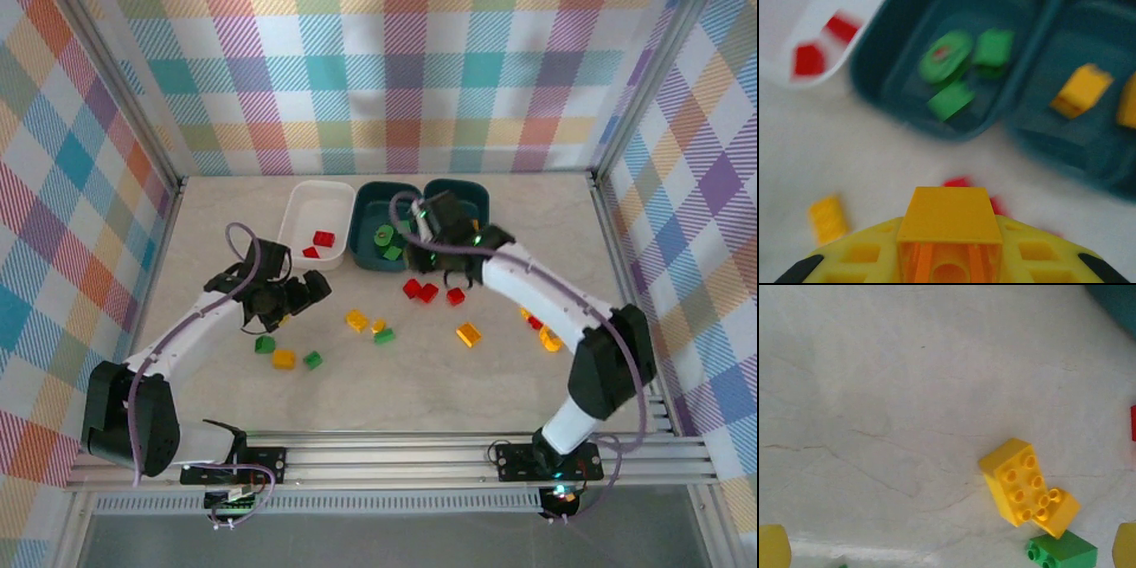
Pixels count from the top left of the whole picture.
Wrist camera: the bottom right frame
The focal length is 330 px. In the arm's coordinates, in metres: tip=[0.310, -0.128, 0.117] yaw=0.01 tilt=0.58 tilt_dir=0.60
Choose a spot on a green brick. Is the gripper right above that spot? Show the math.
Green brick: pixel (1062, 554)
Spot straight below the gripper: (863, 460)
Gap right in the picture: about 0.128 m
Gap up in the picture: about -0.079 m
Picture right, in the arm's axes = (cos(yaw), sin(yaw)) = (cos(0.01), sin(0.01)) = (1.000, 0.010)
Picture up, in the arm's axes = (-sin(yaw), cos(yaw)) = (-0.010, 1.000)
Move = gap right * picture right + gap up * picture up = 0.128 * (1.000, 0.010) + (-0.079) * (-0.010, 1.000) = (0.129, -0.078) m
Target = tip + move = (0.310, -0.128) + (0.129, -0.078) = (0.439, -0.206) m
Length of the move = sqrt(0.129^2 + (-0.078)^2) = 0.151 m
Lined up (within 0.02 m)? 0.151 >= 0.02, so no
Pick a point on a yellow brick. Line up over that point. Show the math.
Yellow brick: pixel (1027, 488)
Spot straight below the gripper: (863, 460)
Gap right in the picture: about 0.099 m
Gap up in the picture: about -0.027 m
Picture right, in the arm's axes = (cos(yaw), sin(yaw)) = (cos(0.01), sin(0.01)) = (1.000, 0.010)
Picture up, in the arm's axes = (-sin(yaw), cos(yaw)) = (-0.010, 1.000)
Move = gap right * picture right + gap up * picture up = 0.099 * (1.000, 0.010) + (-0.027) * (-0.010, 1.000) = (0.099, -0.026) m
Target = tip + move = (0.310, -0.128) + (0.099, -0.026) = (0.409, -0.154) m
Length of the move = sqrt(0.099^2 + (-0.026)^2) = 0.102 m
Already lined up (within 0.02 m)? 0.102 >= 0.02, so no
